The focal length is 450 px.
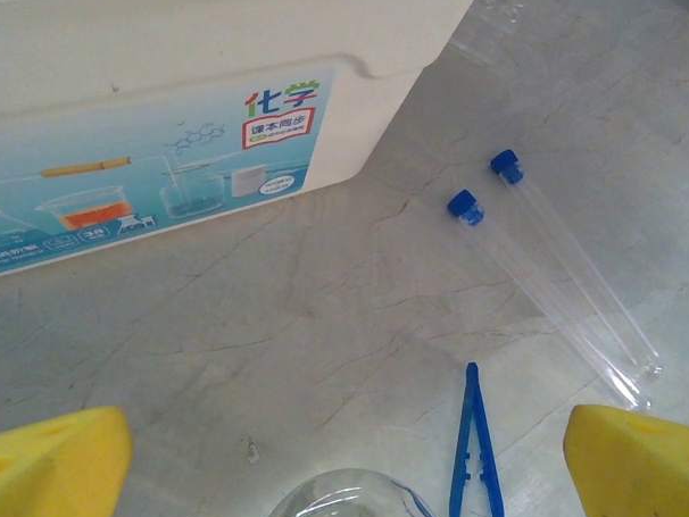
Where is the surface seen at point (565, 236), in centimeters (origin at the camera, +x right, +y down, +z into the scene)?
(14.3, -1.4, 28.7)

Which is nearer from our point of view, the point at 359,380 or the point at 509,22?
the point at 359,380

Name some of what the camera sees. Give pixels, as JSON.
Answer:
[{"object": "clear round petri dish", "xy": [340, 505]}]

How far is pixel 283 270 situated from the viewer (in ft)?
0.795

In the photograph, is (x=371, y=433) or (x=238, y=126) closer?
(x=238, y=126)

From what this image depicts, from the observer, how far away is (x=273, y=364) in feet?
0.734

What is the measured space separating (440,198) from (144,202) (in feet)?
0.560

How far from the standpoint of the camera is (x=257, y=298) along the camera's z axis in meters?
0.234

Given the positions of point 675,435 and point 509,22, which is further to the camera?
point 509,22

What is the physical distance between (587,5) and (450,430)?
14.68 inches

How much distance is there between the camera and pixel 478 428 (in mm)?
229

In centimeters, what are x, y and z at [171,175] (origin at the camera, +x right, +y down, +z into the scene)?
(-6.9, -3.3, 17.7)

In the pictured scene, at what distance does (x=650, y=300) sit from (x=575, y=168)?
0.100 meters

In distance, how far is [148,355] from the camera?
0.701 ft

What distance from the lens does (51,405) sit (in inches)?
7.81

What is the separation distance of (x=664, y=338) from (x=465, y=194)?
15.4cm

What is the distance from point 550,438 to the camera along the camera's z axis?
23.7cm

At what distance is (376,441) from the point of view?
0.721 feet
